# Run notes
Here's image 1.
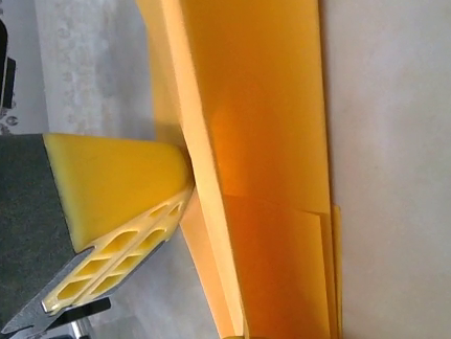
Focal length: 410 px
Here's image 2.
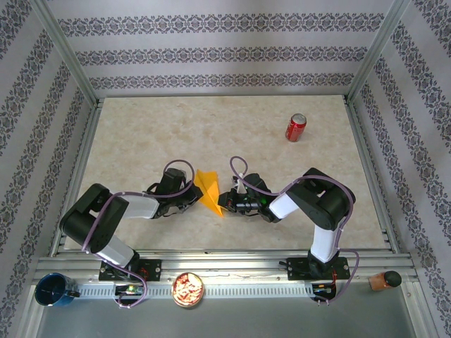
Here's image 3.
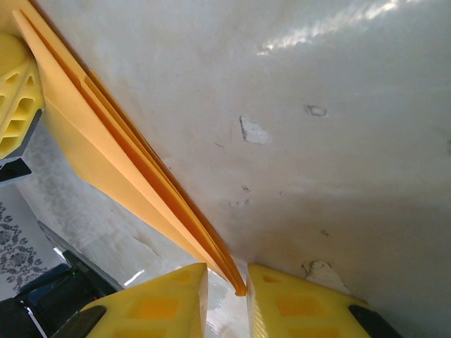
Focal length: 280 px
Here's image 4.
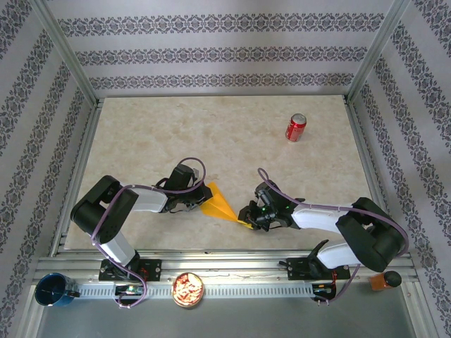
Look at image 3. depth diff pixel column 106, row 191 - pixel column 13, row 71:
31 millimetres
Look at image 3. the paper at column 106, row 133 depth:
109 millimetres
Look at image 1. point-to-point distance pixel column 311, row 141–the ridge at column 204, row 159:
32 millimetres
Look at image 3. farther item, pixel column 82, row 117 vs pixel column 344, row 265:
pixel column 82, row 117
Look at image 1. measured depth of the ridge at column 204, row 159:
101 millimetres
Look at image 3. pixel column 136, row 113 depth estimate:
94 millimetres
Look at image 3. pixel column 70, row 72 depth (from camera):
107 millimetres
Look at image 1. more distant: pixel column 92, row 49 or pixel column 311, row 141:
pixel column 92, row 49
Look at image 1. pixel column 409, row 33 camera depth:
60 millimetres
